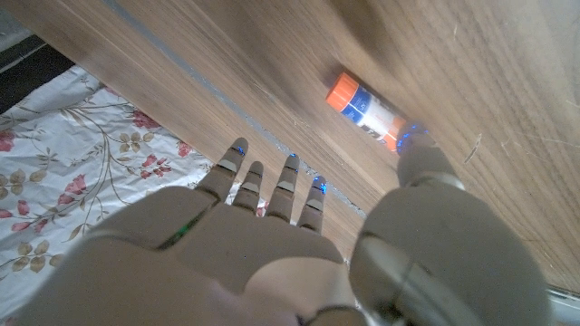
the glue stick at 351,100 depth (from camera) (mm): 167
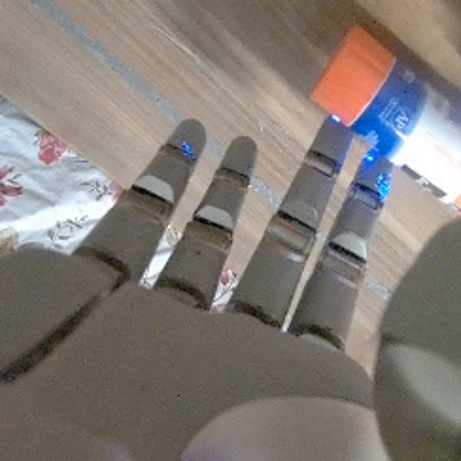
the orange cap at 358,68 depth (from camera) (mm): 130
